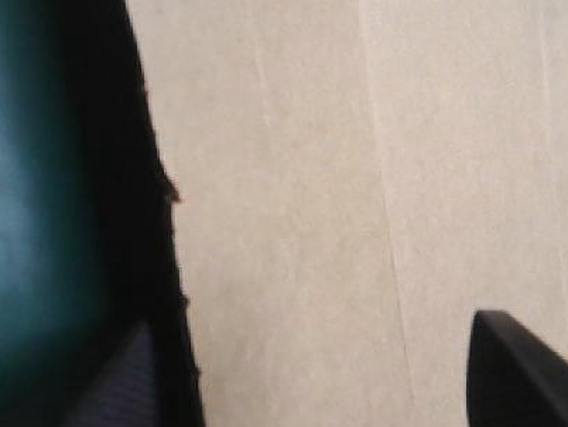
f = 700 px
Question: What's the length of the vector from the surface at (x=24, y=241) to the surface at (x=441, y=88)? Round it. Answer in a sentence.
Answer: In the real scene, the surface at (x=24, y=241) and the surface at (x=441, y=88) are separated by 0.14 metres, point to point.

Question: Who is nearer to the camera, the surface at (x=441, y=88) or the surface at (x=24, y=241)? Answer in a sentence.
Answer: From the camera's viewpoint, the closer of the surface at (x=441, y=88) and the surface at (x=24, y=241) is the surface at (x=24, y=241).

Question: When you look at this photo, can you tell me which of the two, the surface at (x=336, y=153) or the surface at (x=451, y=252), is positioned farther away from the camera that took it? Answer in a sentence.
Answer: Of the pair the surface at (x=336, y=153) and the surface at (x=451, y=252), the one farther out is the surface at (x=451, y=252).

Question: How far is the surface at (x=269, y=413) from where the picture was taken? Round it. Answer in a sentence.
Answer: The surface at (x=269, y=413) appears at a camera distance of 0.14 metres.

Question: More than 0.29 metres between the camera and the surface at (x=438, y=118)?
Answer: Nope.

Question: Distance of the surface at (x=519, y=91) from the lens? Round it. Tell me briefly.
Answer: The surface at (x=519, y=91) is at a depth of 0.27 metres.

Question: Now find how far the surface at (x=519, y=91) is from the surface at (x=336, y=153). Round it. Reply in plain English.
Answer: Straight-line distance, the surface at (x=336, y=153) to the surface at (x=519, y=91): 0.14 metres.

